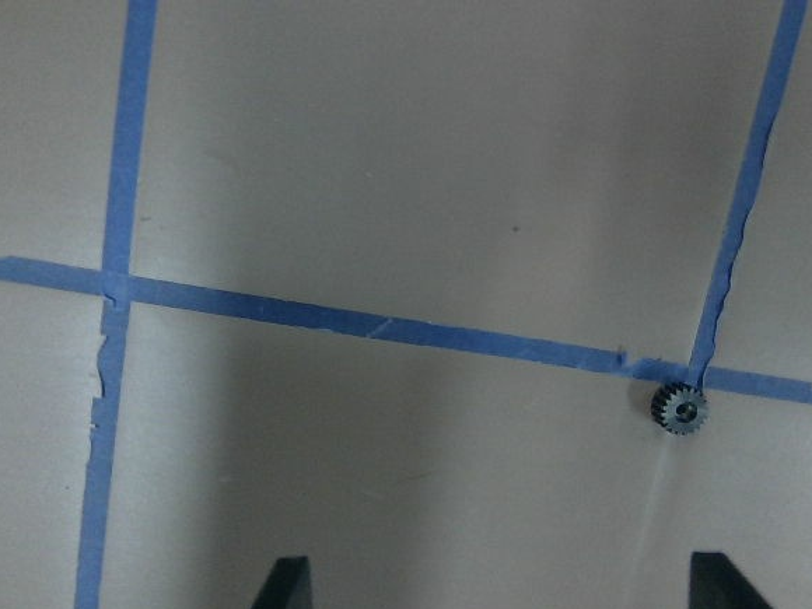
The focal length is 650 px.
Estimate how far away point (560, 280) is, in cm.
27.1
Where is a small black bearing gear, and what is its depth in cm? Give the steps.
Location: (676, 405)
Edge pixels: (651, 408), (707, 408)
Size in pixels = 707 - 651 = 56 px
Real size ~ 2.4 cm
Distance = focal length * real size / size in pixels = 650 * 2.4 / 56 = 27.9 cm
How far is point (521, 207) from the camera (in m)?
0.263
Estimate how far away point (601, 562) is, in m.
0.298
